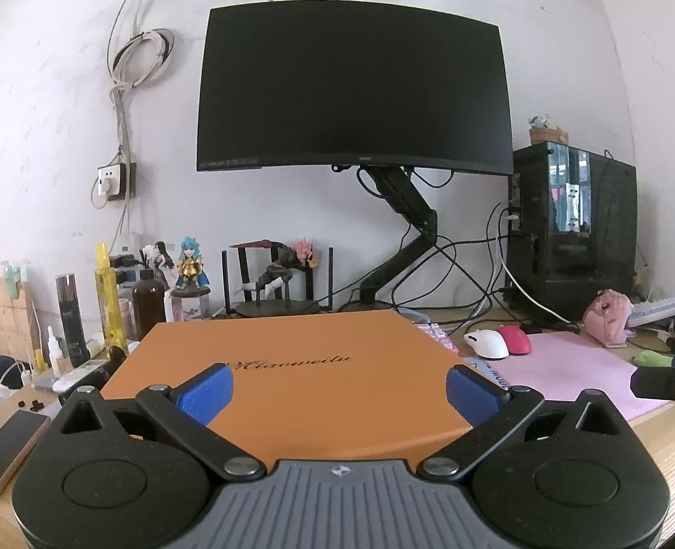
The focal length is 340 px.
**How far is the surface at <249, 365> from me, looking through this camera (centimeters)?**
~25.7 centimeters

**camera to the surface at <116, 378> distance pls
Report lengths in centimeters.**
~21.1 centimeters

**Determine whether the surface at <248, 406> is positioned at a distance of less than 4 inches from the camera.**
no

